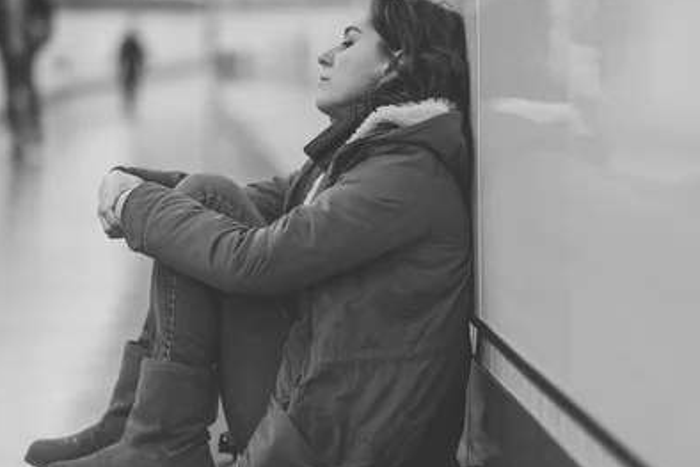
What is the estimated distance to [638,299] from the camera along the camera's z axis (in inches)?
92.2

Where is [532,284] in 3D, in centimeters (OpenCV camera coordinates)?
(34, 10, 306)

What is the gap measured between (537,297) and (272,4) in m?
14.6

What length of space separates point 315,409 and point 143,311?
335cm

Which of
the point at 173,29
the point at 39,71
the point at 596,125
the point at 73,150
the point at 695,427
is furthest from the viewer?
the point at 173,29

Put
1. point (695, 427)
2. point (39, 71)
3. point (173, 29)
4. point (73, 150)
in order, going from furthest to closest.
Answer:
point (173, 29), point (39, 71), point (73, 150), point (695, 427)

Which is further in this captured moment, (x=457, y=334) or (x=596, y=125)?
(x=457, y=334)

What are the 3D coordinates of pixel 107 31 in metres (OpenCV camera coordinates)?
(-9.42, -7.87, 62.75)

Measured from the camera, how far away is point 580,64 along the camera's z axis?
8.80ft

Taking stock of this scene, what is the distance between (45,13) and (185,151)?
2.16m

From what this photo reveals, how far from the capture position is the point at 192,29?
6975 centimetres

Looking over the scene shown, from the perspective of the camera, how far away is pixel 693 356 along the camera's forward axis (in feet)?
6.84

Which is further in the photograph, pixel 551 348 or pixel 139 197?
pixel 139 197

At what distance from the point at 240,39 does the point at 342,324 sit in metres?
25.7

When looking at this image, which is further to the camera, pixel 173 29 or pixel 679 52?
pixel 173 29

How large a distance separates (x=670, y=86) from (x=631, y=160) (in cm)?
21

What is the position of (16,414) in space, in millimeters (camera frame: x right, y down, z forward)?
(-931, 507, 4507)

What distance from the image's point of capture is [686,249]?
6.93 feet

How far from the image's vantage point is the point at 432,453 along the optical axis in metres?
3.51

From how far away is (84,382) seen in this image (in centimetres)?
498

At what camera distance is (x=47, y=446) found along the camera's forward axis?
3739 millimetres

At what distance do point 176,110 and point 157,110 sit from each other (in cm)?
44

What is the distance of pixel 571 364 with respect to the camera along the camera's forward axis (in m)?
2.77
